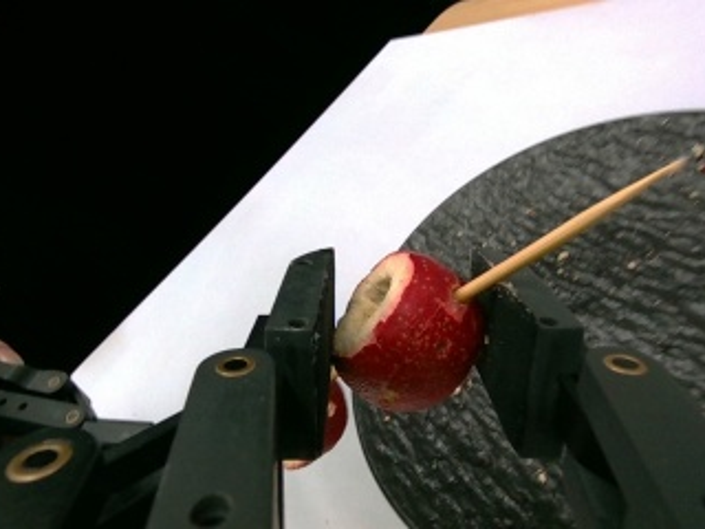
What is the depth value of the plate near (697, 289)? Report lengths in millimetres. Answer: 167 mm
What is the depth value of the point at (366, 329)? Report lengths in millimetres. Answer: 87 mm
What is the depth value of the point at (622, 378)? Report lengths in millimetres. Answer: 63 mm
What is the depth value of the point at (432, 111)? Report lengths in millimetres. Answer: 399 mm
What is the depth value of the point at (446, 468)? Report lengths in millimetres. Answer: 177 mm
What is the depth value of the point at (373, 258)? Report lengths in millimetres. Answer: 315 mm
